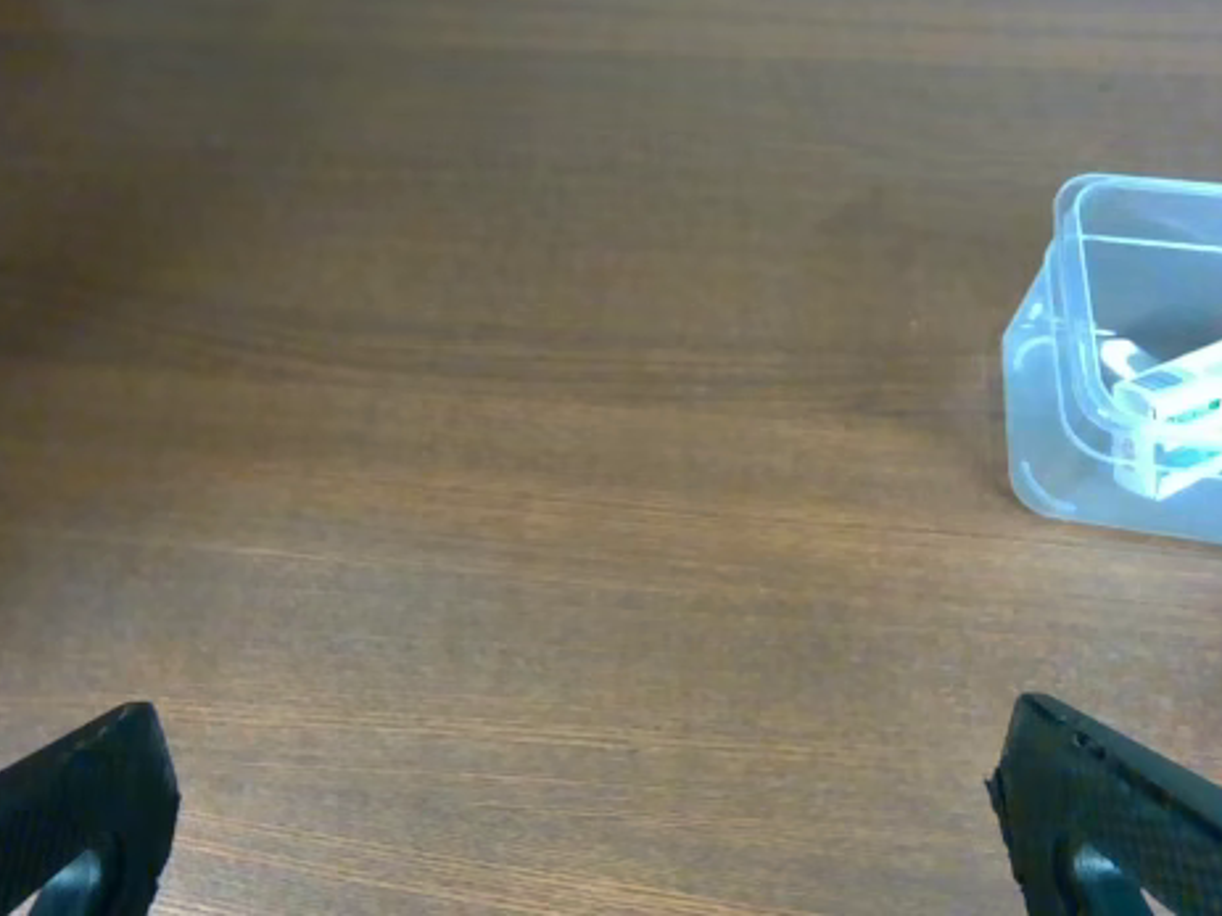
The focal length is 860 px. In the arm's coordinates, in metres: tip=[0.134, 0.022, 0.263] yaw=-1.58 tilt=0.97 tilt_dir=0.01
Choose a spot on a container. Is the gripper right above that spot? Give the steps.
Container: at (1186, 257)
Going straight down, the gripper lands at: (607, 870)
Offset right in the picture ≈ 0.265 m
Offset up in the picture ≈ 0.247 m
Picture right, in the arm's axes = (cos(yaw), sin(yaw)) = (cos(-1.58), sin(-1.58)) = (-0.009, -1.000)
Picture up, in the arm's axes = (-sin(yaw), cos(yaw)) = (1.000, -0.009)
Move = offset right × picture right + offset up × picture up = 0.265 × (-0.009, -1.000) + 0.247 × (1.000, -0.009) = (0.245, -0.267) m
New position = tip + move = (0.134, 0.022) + (0.245, -0.267) = (0.379, -0.245) m
Distance to move = √(0.245² + (-0.267)²) = 0.362 m
Lined up (within 0.02 m)? 0.362 ≥ 0.02, so no
